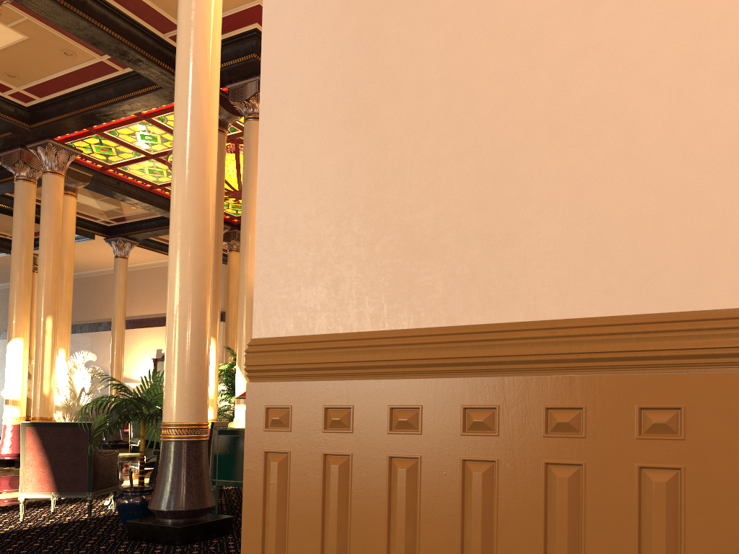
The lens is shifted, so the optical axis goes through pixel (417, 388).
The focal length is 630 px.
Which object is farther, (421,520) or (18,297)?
(18,297)

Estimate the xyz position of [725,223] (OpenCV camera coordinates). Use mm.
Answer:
(984, -535, 2027)

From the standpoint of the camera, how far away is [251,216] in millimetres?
9197

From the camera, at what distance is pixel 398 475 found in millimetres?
2477

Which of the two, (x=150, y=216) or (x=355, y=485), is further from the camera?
(x=150, y=216)

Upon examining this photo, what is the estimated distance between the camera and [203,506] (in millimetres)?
4959

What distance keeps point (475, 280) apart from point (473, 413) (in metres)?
0.51

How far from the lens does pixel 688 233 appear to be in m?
2.08

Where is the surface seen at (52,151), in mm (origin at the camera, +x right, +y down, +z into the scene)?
(-6667, -4271, 11308)

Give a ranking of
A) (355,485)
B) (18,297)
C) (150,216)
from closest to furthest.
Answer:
(355,485)
(18,297)
(150,216)

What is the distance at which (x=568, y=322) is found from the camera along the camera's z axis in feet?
7.31

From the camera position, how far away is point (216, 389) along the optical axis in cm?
961

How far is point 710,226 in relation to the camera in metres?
2.05

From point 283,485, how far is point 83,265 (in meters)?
23.5

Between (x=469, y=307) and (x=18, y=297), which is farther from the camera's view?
(x=18, y=297)

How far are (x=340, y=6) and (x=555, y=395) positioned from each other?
6.47ft

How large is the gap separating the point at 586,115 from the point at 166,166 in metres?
13.0

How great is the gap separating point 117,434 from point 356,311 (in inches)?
664

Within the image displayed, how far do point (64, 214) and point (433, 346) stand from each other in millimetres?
12770

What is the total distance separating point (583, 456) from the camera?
2177mm

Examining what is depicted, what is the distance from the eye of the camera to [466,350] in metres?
2.38

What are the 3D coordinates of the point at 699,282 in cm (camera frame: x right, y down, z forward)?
(91, -35, 205)

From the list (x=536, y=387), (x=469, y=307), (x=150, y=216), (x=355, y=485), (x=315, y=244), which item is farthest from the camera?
(x=150, y=216)
